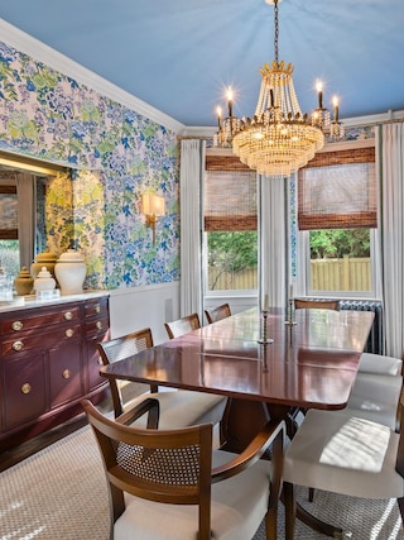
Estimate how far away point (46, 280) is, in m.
3.273
